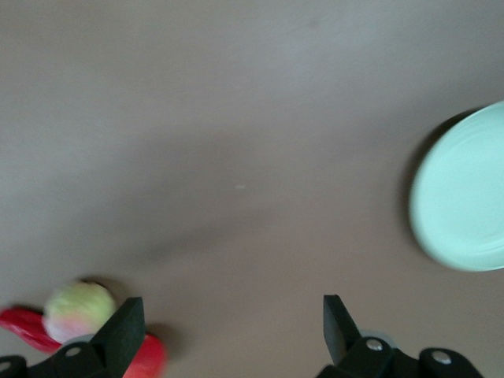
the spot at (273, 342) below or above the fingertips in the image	below
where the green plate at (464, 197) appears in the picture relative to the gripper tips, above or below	above
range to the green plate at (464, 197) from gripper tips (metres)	0.386
